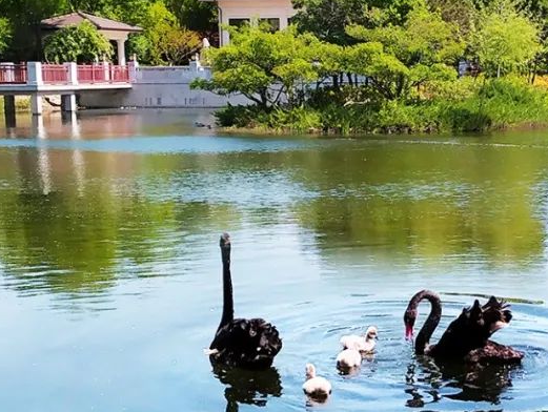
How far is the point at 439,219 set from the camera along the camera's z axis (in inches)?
675

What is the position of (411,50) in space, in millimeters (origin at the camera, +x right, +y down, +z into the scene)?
(4863, -5495, 37333)

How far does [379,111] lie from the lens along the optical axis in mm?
36641

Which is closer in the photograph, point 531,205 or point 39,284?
point 39,284

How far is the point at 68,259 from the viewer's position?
14.9 metres

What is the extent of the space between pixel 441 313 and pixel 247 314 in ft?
6.96

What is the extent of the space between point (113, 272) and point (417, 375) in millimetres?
5758

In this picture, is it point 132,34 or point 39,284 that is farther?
point 132,34

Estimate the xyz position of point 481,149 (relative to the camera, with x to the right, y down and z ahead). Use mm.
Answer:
(5838, -1578, 29688)

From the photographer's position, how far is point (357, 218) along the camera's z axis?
57.4 feet

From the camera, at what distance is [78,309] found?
11952mm

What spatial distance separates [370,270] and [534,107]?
27.9 metres

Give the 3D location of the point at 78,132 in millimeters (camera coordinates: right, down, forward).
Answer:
(-6982, -2645, 39186)

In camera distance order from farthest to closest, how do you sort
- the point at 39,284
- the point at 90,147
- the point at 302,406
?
the point at 90,147 → the point at 39,284 → the point at 302,406

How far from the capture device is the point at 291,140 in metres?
33.8

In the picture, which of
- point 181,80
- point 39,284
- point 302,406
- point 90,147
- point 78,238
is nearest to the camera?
point 302,406

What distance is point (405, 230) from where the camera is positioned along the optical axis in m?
16.1

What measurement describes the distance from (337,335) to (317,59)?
29.3 meters

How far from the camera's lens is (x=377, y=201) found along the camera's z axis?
1948cm

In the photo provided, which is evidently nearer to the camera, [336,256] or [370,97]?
[336,256]

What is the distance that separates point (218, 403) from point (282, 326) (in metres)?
2.08

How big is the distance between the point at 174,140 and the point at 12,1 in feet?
110

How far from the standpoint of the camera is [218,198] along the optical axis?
67.1 ft
